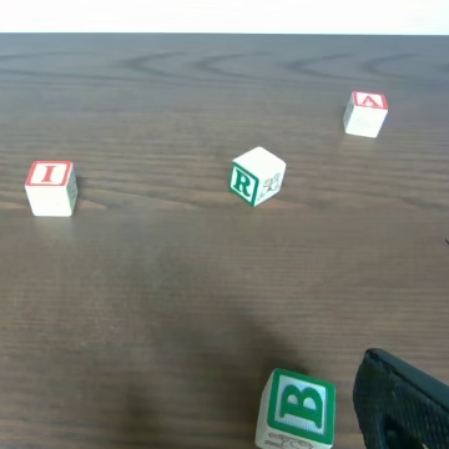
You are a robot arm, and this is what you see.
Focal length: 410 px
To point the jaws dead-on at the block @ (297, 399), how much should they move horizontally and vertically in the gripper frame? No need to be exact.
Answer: 0.06m right, 0.08m down.
